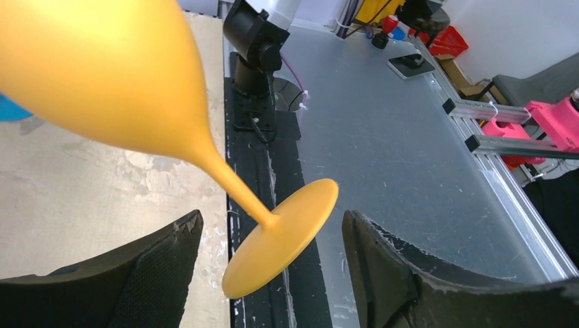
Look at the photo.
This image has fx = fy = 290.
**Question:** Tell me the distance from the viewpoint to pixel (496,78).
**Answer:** 198.8 centimeters.

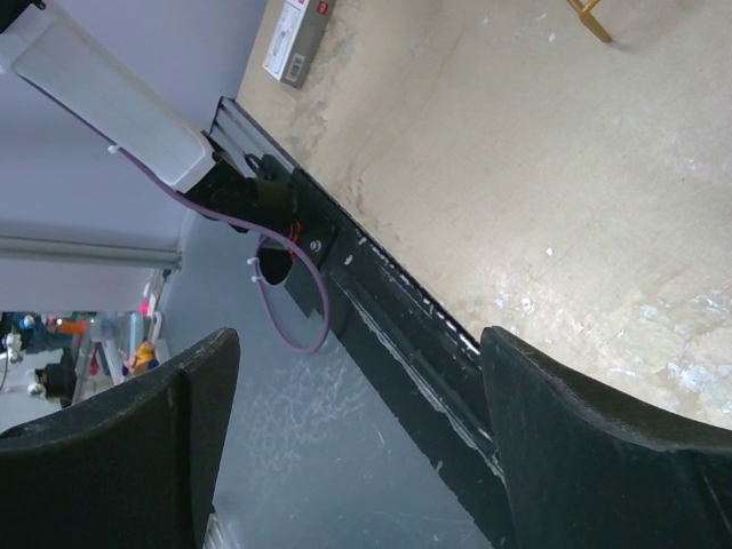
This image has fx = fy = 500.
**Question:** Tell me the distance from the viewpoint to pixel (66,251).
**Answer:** 80.3 centimeters.

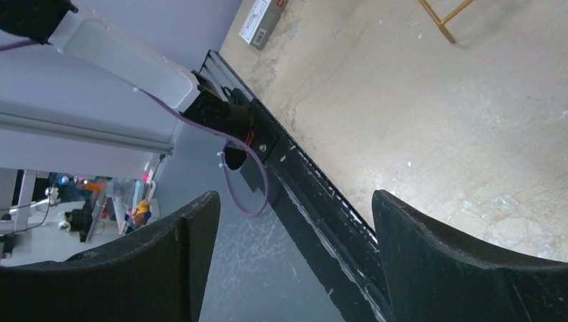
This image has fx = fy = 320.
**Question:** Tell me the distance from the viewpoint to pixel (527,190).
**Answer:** 29.0 centimeters.

